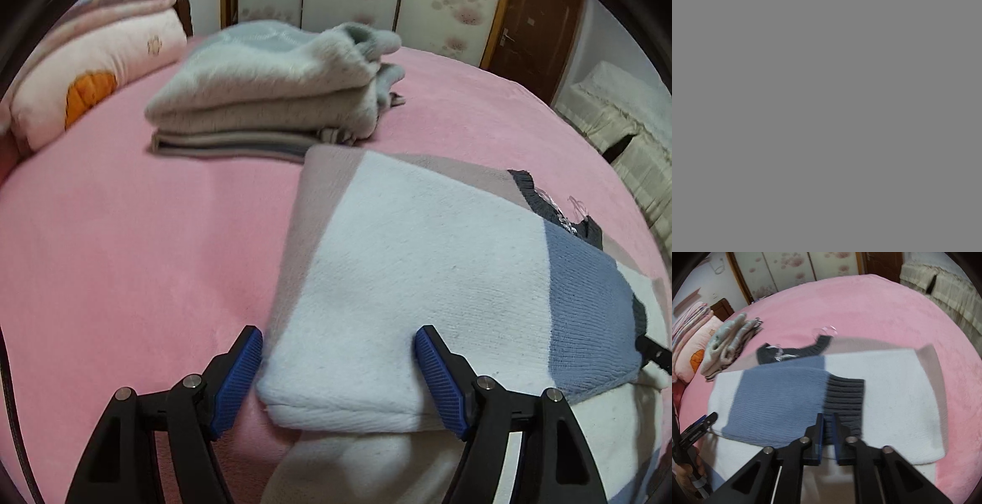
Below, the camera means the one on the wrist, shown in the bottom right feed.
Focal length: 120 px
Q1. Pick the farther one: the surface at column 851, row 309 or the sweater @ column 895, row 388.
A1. the surface at column 851, row 309

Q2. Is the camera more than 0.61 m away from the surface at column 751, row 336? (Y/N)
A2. N.

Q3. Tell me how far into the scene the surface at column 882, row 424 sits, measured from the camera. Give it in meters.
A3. The depth is 0.12 m.

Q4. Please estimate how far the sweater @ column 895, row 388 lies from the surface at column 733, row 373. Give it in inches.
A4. Straight line: 12 in.

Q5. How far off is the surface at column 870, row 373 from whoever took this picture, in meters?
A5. Maybe 0.15 m.

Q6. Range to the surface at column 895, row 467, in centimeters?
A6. Close to 5 cm.

